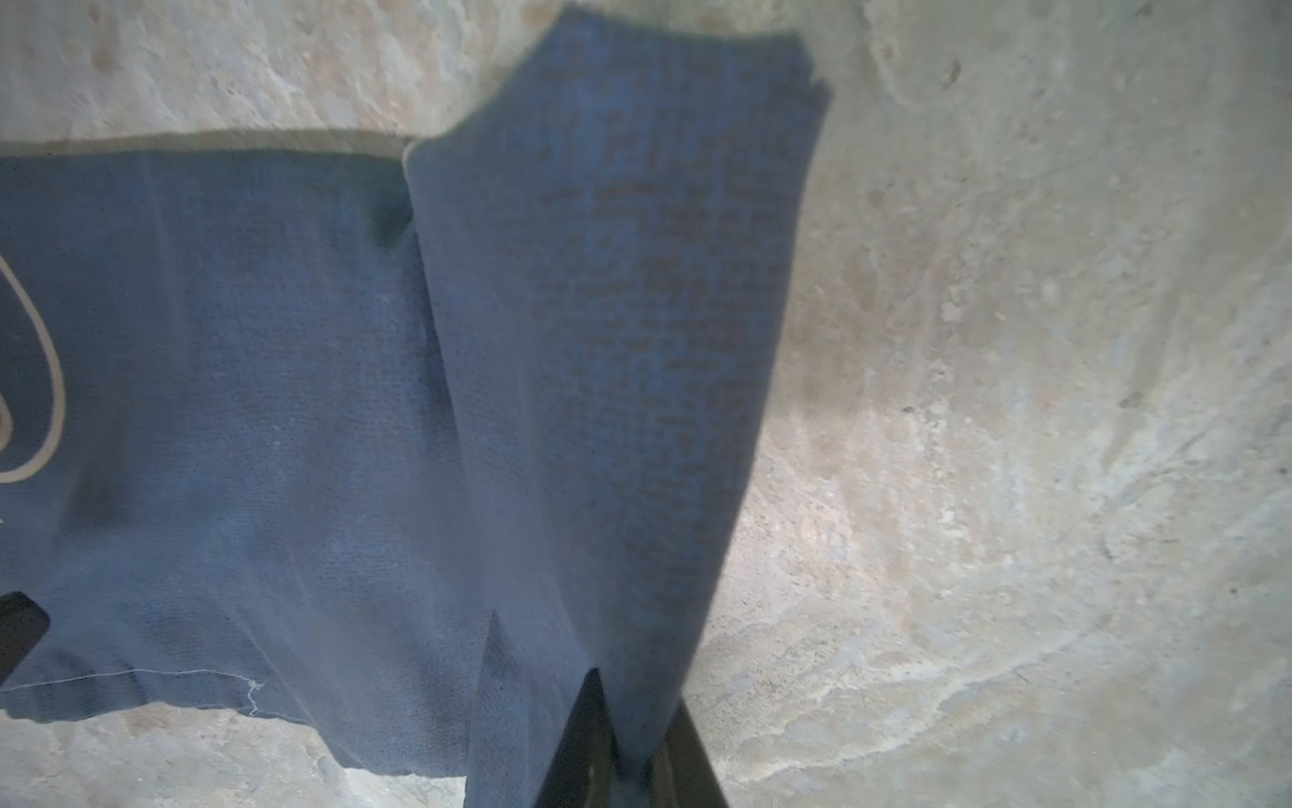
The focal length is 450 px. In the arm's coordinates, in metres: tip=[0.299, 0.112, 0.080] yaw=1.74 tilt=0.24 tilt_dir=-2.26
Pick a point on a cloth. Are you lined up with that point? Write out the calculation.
Cloth: at (383, 408)
Going straight down, the gripper lands at: (634, 677)
Gap right in the picture: about -0.091 m
Gap up in the picture: about 0.037 m
Picture right, in the arm's axes = (cos(yaw), sin(yaw)) = (cos(1.74), sin(1.74)) = (-0.168, 0.986)
Picture up, in the arm's axes = (-sin(yaw), cos(yaw)) = (-0.986, -0.168)
Move = gap right * picture right + gap up * picture up = -0.091 * (-0.168, 0.986) + 0.037 * (-0.986, -0.168) = (-0.021, -0.096) m
New position = tip + move = (0.299, 0.112) + (-0.021, -0.096) = (0.278, 0.016) m
Distance to move = sqrt((-0.021)^2 + (-0.096)^2) = 0.098 m
Lined up (within 0.02 m)? 0.098 >= 0.02, so no
